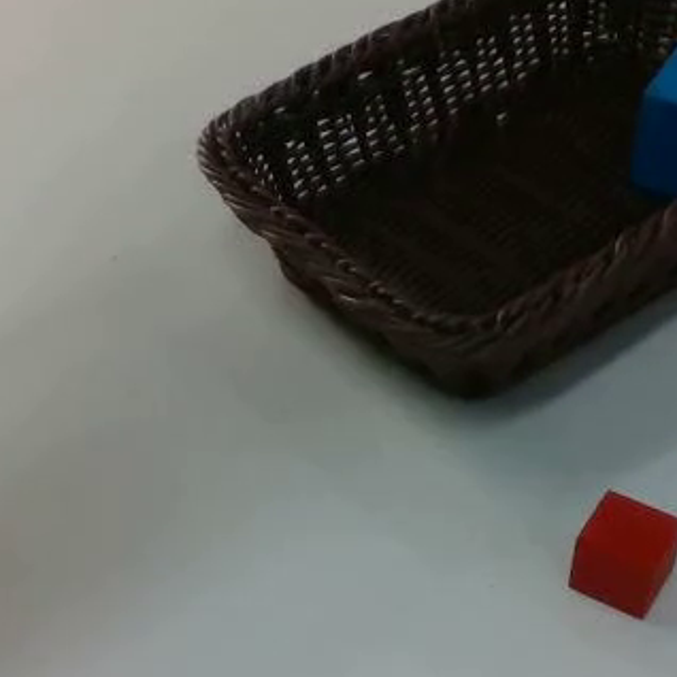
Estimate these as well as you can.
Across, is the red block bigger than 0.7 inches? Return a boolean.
true
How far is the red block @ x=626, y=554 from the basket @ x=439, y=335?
The actual distance between the red block and the basket is close to 4.2 inches.
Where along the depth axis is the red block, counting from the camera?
The distance between the lens and the red block is 17.6 inches.
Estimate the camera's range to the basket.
The depth of the basket is 19.0 inches.
